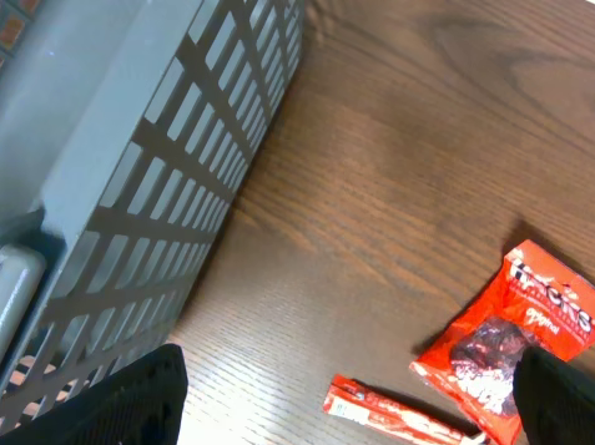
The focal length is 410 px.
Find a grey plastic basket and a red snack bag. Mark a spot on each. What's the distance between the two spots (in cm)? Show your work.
Grey plastic basket: pixel (121, 124), depth ≈ 12.0 cm
Red snack bag: pixel (539, 307), depth ≈ 34.8 cm
Offset across the image ≈ 25.4 cm
Depth offset = 34.8 − 12.0 = 22.8 cm
Total distance = √(offset across the image² + depth offset²) = √(25.4² + 22.8²) = 34.1 cm
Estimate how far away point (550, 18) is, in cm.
41.4
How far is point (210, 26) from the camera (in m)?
0.17
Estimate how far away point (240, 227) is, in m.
0.38
